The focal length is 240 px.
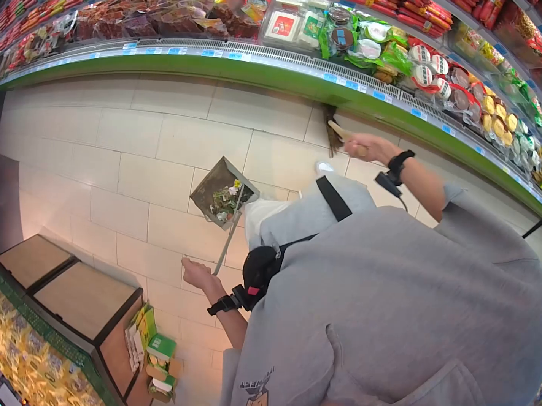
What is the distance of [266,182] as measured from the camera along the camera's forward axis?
1399 mm

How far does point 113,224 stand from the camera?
1.536 m

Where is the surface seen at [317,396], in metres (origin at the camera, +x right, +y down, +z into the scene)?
(0.034, 0.158, 0.140)

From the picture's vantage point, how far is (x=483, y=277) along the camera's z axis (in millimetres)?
128

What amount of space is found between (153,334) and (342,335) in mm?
2092

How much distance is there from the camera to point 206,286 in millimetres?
527

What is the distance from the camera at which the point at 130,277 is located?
64.80 inches

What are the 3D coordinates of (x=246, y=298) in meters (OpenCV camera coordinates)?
(-0.064, 0.238, 0.553)

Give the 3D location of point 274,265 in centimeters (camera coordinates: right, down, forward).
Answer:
(0.5, 12.2, 44.6)

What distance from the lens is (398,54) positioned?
2.342 ft

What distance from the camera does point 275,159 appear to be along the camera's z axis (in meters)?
1.365

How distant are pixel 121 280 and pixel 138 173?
94.6 centimetres

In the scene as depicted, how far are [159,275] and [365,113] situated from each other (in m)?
1.783

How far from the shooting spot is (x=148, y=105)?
4.510 feet

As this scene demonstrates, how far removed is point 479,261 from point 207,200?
113.0 centimetres

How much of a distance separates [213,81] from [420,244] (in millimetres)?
1431

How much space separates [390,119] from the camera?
103.0 centimetres
